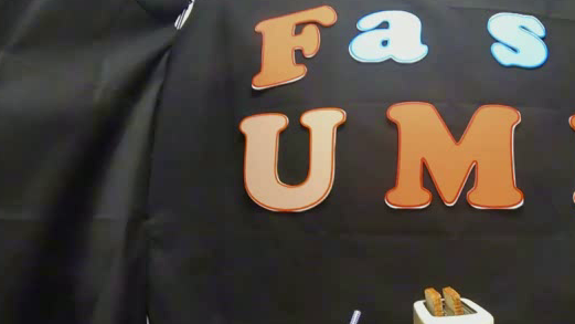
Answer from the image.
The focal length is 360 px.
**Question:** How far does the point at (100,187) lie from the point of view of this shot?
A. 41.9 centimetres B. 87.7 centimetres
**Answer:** B.

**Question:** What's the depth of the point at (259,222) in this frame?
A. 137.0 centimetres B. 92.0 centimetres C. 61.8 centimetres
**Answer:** B.

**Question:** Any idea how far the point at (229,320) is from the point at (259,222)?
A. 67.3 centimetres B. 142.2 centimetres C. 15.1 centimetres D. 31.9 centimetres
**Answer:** D.

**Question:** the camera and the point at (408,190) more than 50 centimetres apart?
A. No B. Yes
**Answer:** B.

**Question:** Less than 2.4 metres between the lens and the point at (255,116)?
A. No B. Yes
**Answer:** B.

